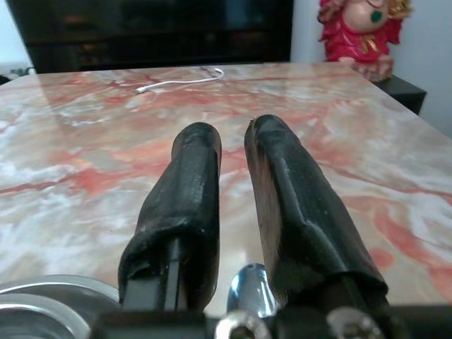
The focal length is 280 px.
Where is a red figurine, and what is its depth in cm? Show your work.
Location: (360, 27)
Opposite edges: (323, 40), (399, 40)
Size in the image = 399 - 323 = 76 px
Actual size ≈ 29.5 cm
Distance = focal length × actual size / size in the image = 280 × 29.5 / 76 = 108.7 cm
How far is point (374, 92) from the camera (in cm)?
57.0
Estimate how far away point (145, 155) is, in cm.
39.0
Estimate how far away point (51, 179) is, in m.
0.349
